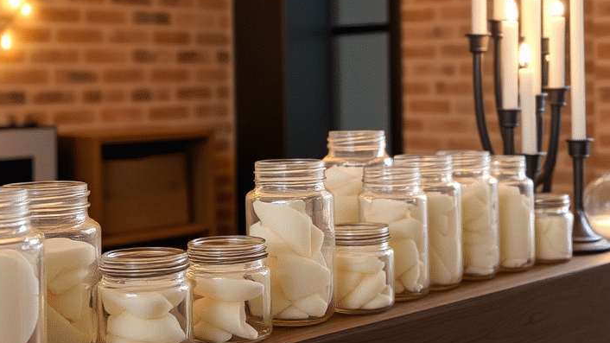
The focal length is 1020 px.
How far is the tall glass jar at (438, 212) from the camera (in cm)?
107.7
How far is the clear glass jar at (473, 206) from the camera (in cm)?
112.4
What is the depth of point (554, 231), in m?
1.224
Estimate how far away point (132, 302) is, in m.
0.777
